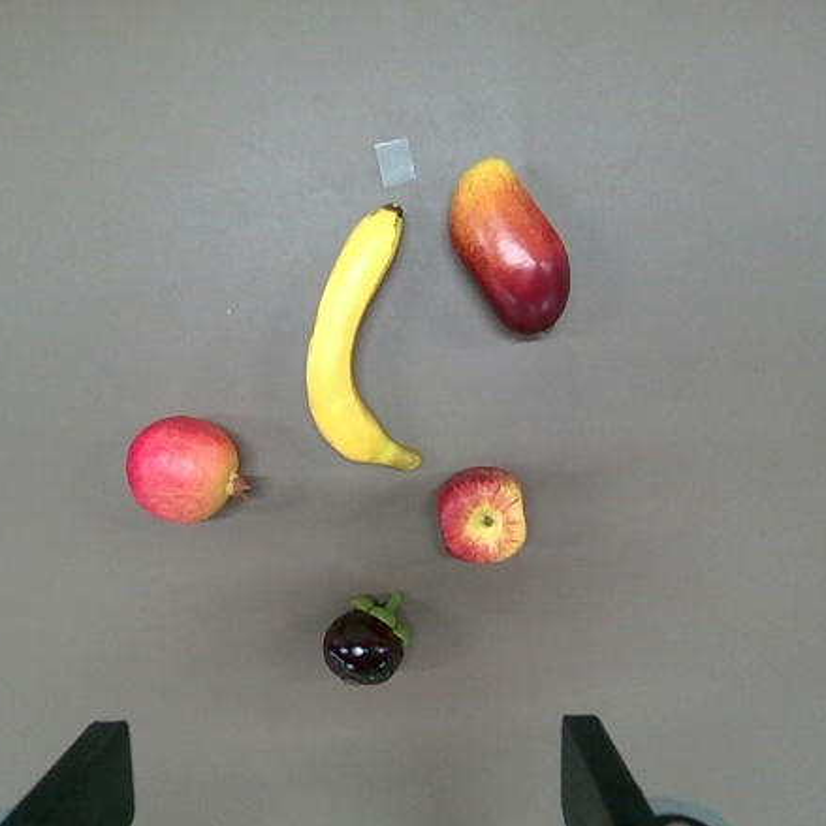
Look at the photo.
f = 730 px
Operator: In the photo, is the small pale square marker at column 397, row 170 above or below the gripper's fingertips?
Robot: above
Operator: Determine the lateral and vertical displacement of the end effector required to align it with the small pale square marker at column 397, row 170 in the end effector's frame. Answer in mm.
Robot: 10 mm right; 237 mm up
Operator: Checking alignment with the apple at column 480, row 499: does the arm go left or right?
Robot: right
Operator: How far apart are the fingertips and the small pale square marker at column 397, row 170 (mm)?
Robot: around 447 mm
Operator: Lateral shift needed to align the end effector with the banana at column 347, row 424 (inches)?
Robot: 1.0 in left
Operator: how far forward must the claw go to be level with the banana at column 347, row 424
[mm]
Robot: around 368 mm
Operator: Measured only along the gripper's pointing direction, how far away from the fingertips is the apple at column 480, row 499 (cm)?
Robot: around 34.5 cm
